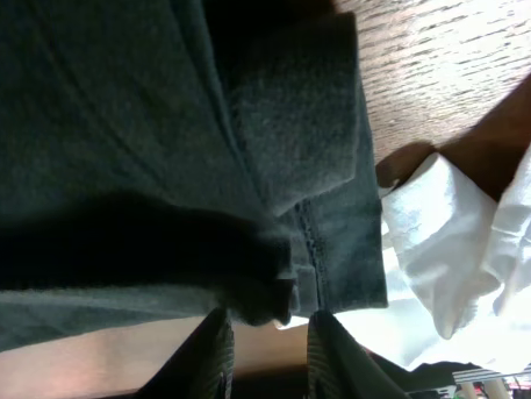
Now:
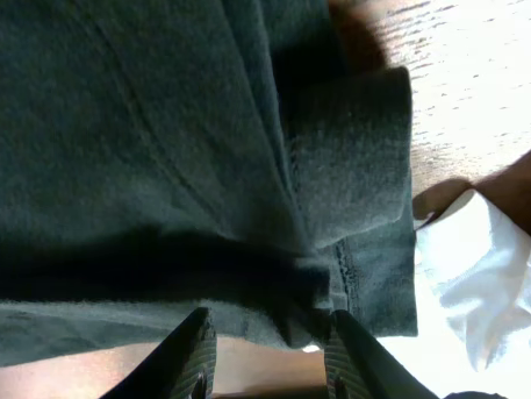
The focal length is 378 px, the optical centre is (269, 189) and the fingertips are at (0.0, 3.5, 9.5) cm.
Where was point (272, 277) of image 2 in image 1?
[232, 250]
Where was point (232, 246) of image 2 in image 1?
[186, 215]
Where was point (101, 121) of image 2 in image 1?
[22, 76]
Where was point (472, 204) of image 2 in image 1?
[436, 167]
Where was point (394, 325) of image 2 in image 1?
[364, 297]
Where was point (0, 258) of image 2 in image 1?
out of view
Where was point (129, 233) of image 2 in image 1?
[73, 205]
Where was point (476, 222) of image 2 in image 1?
[440, 186]
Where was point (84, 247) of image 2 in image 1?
[27, 223]
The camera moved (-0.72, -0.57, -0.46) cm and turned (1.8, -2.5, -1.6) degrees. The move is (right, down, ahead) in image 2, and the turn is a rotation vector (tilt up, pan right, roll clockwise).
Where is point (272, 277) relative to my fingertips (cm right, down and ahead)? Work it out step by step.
Match in image 1: (232, 250)
Lens distortion: small
Corrected for the turn = (232, 250) rotated by (-1.8, 2.5, 1.6) degrees = (247, 261)
Disparity in x = 247 - 272 = -25 px
Pixels from centre = 247 - 269 = -22 px
Depth = (focal length * move right - pixels from centre * move ahead) / disparity = (378 * (-0.72) - (-22) * (-0.46)) / (-25) = (-272.16 - 10.12) / (-25) = -282.28 / (-25) = 11.3 cm
Right of the camera = (x - centre x) * depth / focal length = (272 - 269) * 11.3 / 378 = 0.1 cm
Down from the camera = (y - centre y) * depth / focal length = (277 - 189) * 11.3 / 378 = 2.6 cm
From the fingertips = (right, down, depth) - fingertips = (0.1, 2.6, 11.3) - (0.0, 3.5, 9.5) = (0.1, -0.9, 1.8) cm
Between the fingers? no
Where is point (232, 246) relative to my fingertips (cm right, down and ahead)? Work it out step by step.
Match in image 1: (186, 215)
Lens distortion: small
Corrected for the turn = (186, 215) rotated by (-1.8, 2.5, 1.6) degrees = (202, 225)
Disparity in x = 202 - 232 = -30 px
Pixels from centre = 202 - 269 = -67 px
Depth = (focal length * move right - pixels from centre * move ahead) / disparity = (378 * (-0.72) - (-67) * (-0.46)) / (-30) = (-272.16 - 30.82) / (-30) = -302.98 / (-30) = 10.1 cm
Right of the camera = (x - centre x) * depth / focal length = (232 - 269) * 10.1 / 378 = -1.0 cm
Down from the camera = (y - centre y) * depth / focal length = (246 - 189) * 10.1 / 378 = 1.5 cm
From the fingertips = (right, down, depth) - fingertips = (-1.0, 1.5, 10.1) - (0.0, 3.5, 9.5) = (-1.0, -2.0, 0.6) cm
Between the fingers? maybe
